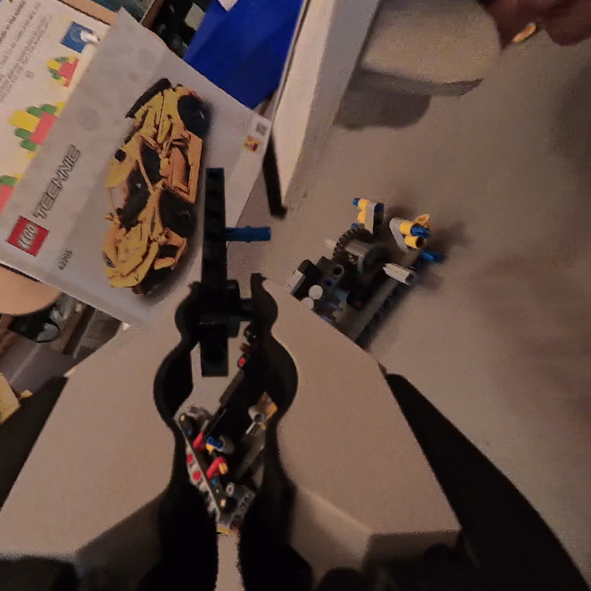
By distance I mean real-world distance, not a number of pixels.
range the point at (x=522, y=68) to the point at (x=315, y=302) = 171 mm
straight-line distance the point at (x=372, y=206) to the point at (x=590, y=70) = 112 mm
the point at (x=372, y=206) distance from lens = 283 mm
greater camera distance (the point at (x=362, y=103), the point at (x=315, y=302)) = the point at (x=315, y=302)
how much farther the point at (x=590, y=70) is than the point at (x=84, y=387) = 161 mm
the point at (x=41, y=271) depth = 372 mm
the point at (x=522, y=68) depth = 284 mm
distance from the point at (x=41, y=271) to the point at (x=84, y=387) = 338 mm
